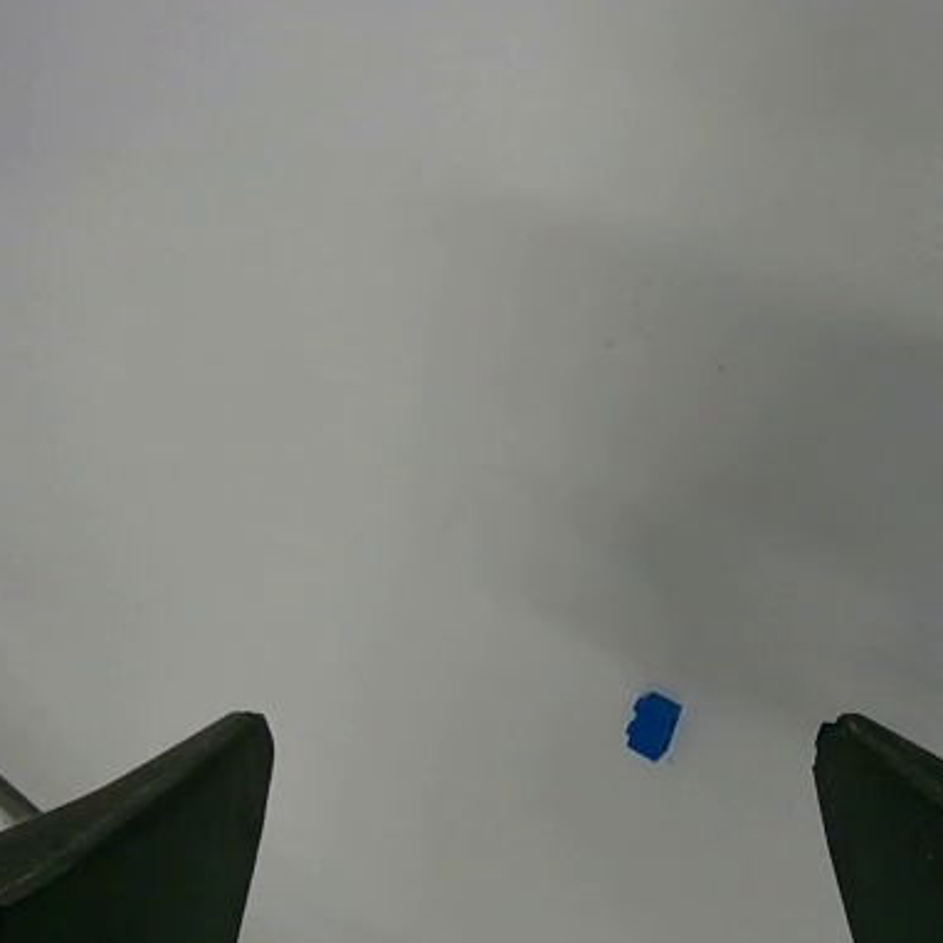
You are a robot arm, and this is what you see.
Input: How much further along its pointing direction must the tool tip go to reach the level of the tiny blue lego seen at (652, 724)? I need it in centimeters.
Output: 6.6 centimeters.
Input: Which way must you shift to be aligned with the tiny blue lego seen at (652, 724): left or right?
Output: Right.
